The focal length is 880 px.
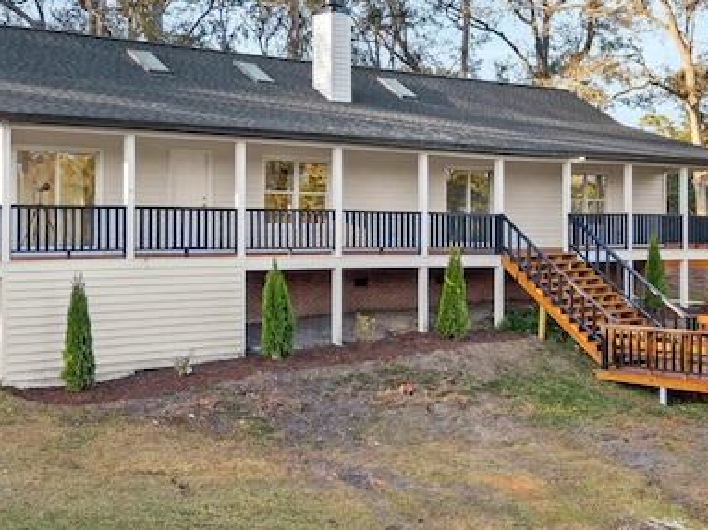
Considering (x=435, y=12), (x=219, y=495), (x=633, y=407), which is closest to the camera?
(x=219, y=495)

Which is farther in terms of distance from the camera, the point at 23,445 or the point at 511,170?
the point at 511,170

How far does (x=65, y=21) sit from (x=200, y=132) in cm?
2433

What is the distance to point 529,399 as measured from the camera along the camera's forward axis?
1399 centimetres

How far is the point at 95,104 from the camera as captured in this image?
552 inches

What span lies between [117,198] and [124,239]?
1960 mm

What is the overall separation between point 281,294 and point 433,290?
5.45 m

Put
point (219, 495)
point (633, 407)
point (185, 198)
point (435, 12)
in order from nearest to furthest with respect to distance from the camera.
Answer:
point (219, 495) < point (633, 407) < point (185, 198) < point (435, 12)

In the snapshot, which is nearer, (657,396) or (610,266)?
(657,396)

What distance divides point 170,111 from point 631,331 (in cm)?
863

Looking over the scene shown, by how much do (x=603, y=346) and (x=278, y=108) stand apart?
7.65 metres

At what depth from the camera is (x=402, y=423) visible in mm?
12496

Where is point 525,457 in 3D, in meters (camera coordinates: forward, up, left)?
(11.33, -2.43, -2.18)

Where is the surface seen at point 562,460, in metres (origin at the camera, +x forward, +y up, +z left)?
(11.23, -2.45, -2.62)

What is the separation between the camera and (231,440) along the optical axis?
37.1ft

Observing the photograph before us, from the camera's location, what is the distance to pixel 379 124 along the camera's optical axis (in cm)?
1801

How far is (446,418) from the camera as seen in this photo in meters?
12.9

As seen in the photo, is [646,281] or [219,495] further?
[646,281]

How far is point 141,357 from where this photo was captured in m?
14.2

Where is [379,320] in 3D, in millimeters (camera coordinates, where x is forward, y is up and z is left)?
(18544, -1156, -540)

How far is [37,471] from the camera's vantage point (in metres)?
9.44

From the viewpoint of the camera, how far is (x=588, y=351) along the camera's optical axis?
1629 cm

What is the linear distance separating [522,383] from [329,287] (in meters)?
4.99
